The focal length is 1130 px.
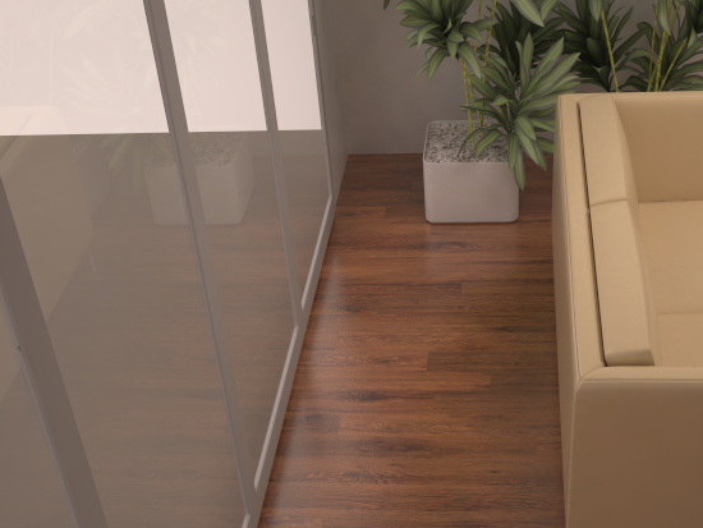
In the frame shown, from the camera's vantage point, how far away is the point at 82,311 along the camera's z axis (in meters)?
2.21

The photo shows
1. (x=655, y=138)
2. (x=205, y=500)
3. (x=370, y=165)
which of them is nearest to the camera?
(x=205, y=500)

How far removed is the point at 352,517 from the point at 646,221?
163 centimetres

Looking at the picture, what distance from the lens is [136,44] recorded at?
257 centimetres

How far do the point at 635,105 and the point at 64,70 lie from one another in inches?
106

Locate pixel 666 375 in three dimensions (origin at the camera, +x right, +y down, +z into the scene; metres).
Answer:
(0.82, 0.29, 2.90)

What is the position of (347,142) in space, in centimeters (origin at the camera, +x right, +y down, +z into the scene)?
(-2, -61, 581)

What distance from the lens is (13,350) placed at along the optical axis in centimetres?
190

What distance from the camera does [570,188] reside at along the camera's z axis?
3759 millimetres

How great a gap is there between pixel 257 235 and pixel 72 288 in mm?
1590

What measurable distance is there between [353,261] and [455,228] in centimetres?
52

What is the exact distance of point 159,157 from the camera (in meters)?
2.72

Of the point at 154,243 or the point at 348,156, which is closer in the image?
the point at 154,243

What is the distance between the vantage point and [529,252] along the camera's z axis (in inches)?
194

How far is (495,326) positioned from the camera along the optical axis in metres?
4.49

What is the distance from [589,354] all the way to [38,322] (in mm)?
1562

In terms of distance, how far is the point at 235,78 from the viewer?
3.48m

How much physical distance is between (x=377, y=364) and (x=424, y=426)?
0.41 metres

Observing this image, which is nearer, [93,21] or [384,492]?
[93,21]

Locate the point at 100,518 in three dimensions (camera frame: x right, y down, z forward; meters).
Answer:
(-0.51, 0.51, 2.25)

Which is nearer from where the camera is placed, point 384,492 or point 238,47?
point 238,47

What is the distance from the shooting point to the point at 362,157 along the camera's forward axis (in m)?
5.81

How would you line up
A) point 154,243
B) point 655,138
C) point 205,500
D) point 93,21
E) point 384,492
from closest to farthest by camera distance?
point 93,21
point 154,243
point 205,500
point 384,492
point 655,138
